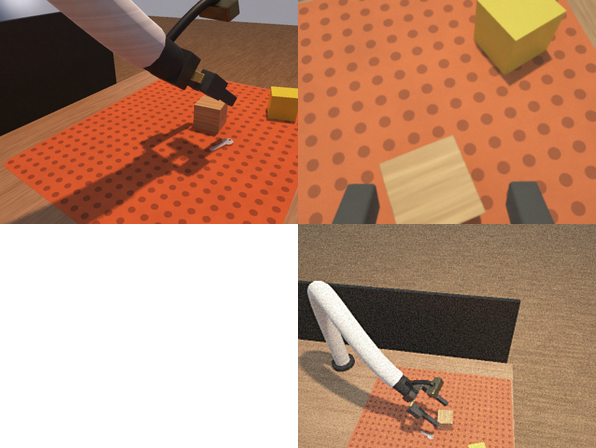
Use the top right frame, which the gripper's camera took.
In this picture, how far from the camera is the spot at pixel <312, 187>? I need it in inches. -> Estimated at 7.8 inches.
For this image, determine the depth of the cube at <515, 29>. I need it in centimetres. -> Around 18.8 centimetres.
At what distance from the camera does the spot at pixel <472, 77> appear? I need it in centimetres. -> 23.0 centimetres from the camera.
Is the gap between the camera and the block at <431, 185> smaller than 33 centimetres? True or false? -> true
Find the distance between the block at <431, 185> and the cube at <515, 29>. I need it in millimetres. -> Around 126 millimetres.
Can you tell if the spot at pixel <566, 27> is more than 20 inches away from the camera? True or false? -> false
